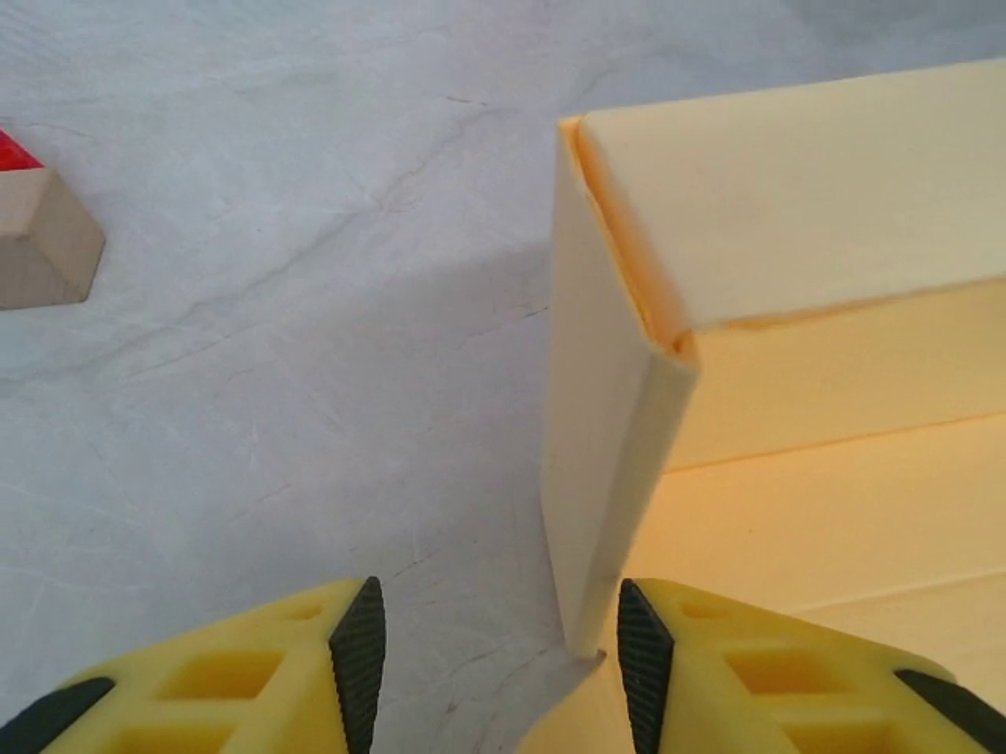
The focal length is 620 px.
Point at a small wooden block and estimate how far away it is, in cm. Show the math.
Position in the image: (51, 239)
Endpoints: (52, 170), (52, 303)
Size in pixels = 303 - 170 = 133 px
True size ≈ 4.1 cm
Depth = focal length · true size / size in pixels = 620 · 4.1 / 133 = 19.1 cm
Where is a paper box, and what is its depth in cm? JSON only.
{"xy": [760, 451], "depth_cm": 15.7}
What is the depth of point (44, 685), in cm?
13.6
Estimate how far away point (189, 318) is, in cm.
19.2
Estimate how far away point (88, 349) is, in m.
0.187
